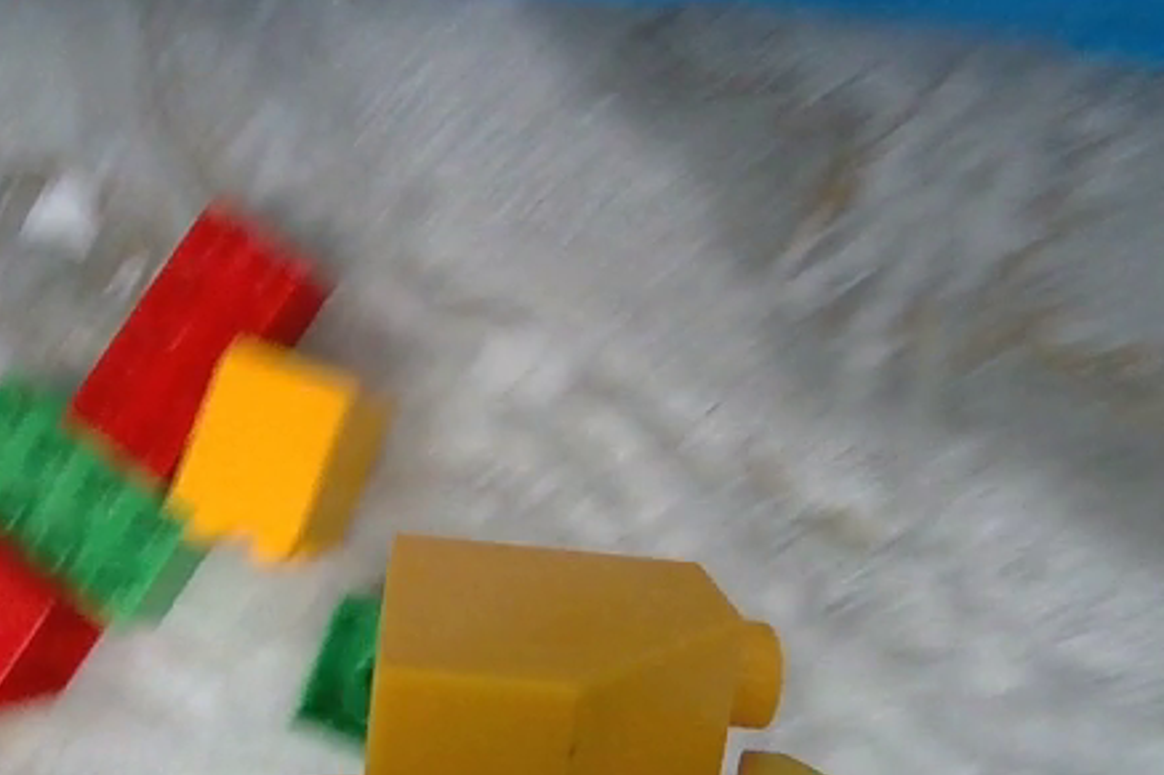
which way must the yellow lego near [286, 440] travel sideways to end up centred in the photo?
Right.
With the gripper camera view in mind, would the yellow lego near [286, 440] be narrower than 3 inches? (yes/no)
Yes.
